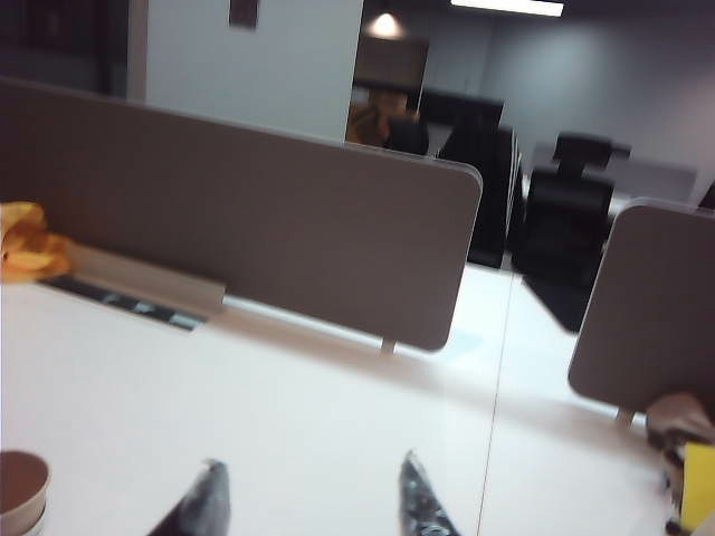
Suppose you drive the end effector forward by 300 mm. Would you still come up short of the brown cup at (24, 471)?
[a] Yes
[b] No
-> [b]
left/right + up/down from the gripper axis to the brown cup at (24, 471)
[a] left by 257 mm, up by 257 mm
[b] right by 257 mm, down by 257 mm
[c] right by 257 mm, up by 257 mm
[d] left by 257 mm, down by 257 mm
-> [d]
